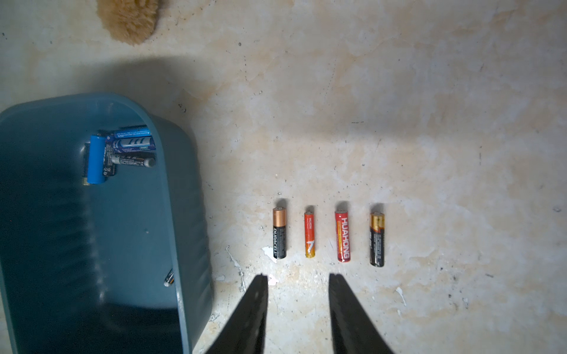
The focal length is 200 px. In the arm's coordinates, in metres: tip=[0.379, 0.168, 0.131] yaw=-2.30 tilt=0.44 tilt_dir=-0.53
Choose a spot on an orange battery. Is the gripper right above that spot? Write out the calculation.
Orange battery: at (310, 218)
Where the gripper would land: (303, 224)
Error right in the picture ≈ 0.007 m
Error up in the picture ≈ 0.007 m
Picture right, in the arm's axes = (cos(yaw), sin(yaw)) = (cos(-2.30), sin(-2.30)) = (-0.666, -0.746)
Picture up, in the arm's axes = (-sin(yaw), cos(yaw)) = (0.746, -0.666)
Move = error right · picture right + error up · picture up = 0.007 · (-0.666, -0.746) + 0.007 · (0.746, -0.666) = (0.001, -0.010) m
New position = tip + move = (0.379, 0.168) + (0.001, -0.010) = (0.380, 0.158) m
Distance to move = √(0.001² + (-0.010)²) = 0.010 m
Lined up (within 0.02 m)? 0.010 < 0.02, so yes
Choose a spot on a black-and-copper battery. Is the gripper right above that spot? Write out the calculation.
Black-and-copper battery: at (278, 210)
Where the gripper would land: (303, 224)
Error right in the picture ≈ -0.025 m
Error up in the picture ≈ 0.013 m
Picture right, in the arm's axes = (cos(yaw), sin(yaw)) = (cos(-2.30), sin(-2.30)) = (-0.666, -0.746)
Picture up, in the arm's axes = (-sin(yaw), cos(yaw)) = (0.746, -0.666)
Move = error right · picture right + error up · picture up = -0.025 · (-0.666, -0.746) + 0.013 · (0.746, -0.666) = (0.026, 0.010) m
New position = tip + move = (0.379, 0.168) + (0.026, 0.010) = (0.405, 0.178) m
Distance to move = √(0.026² + 0.010²) = 0.028 m
Lined up (within 0.02 m)? 0.028 ≥ 0.02, so no
